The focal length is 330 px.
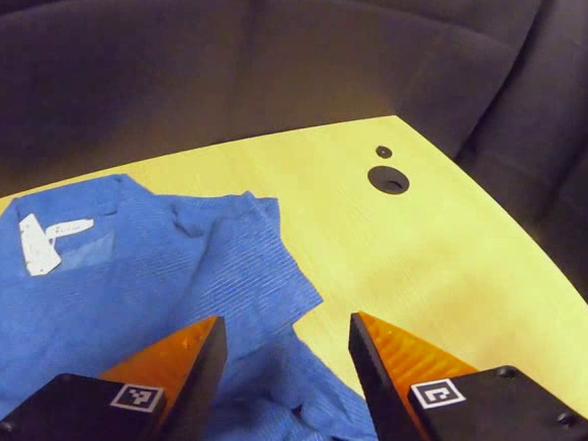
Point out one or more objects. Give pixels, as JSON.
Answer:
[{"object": "blue garment", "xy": [119, 289]}, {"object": "white neck label", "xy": [39, 241]}, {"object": "wooden table", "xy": [444, 258]}]

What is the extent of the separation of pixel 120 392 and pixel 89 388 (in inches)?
0.43

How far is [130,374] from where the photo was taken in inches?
3.53

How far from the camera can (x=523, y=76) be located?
519mm

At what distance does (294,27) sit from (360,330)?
1.012 feet

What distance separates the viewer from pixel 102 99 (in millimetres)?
243

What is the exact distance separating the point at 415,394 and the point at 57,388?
0.345 ft

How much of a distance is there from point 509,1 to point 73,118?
0.692 m

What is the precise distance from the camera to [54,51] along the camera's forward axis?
0.174m

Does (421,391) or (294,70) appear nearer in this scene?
(421,391)

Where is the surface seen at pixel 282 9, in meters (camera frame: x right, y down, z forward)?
(-0.009, -0.232, 0.252)

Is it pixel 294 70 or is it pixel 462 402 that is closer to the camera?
pixel 462 402

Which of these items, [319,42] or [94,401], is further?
[319,42]

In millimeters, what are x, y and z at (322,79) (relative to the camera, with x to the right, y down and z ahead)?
(35, -191, 352)

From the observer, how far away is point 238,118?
0.362 metres

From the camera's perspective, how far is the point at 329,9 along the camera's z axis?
0.850 feet

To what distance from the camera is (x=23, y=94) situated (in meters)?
0.187

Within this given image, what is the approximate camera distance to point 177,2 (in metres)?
0.201
